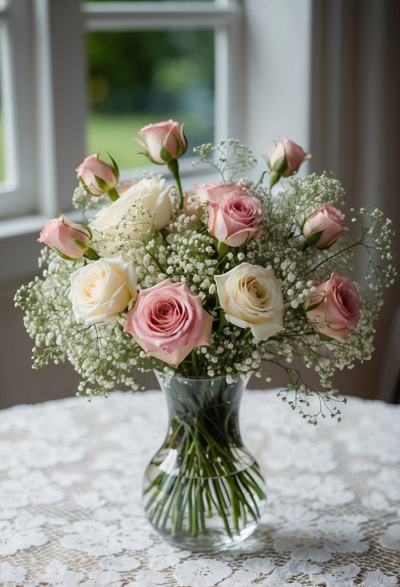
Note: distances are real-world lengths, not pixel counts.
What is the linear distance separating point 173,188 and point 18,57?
3.47ft

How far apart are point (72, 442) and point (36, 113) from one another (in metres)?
0.96

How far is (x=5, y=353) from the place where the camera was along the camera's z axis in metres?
1.78

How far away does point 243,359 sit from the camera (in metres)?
0.85

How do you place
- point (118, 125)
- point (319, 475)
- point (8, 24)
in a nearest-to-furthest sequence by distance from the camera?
point (319, 475)
point (8, 24)
point (118, 125)

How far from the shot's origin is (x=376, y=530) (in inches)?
39.9

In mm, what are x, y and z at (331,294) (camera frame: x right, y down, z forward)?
(156, 1, 819)

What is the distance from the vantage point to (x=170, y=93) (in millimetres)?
11346

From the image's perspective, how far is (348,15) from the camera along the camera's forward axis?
219 centimetres

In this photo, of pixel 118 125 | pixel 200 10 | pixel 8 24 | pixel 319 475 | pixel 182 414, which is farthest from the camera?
pixel 118 125

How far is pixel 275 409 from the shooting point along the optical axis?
1.42 m

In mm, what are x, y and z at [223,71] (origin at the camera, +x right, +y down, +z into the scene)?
(79, -755, 2345)

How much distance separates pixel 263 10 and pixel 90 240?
1.63m

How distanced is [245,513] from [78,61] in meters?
1.30

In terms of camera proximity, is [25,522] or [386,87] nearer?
[25,522]

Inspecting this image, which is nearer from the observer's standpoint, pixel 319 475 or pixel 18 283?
pixel 319 475

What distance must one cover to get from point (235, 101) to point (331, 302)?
168cm

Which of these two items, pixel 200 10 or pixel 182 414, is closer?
pixel 182 414

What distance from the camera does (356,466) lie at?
3.94ft

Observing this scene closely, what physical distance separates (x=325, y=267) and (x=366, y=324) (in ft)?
0.33

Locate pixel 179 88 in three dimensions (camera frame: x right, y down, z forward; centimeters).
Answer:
(-34, -341, 1145)

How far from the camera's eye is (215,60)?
7.78 ft

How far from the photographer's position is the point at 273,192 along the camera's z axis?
7.58ft
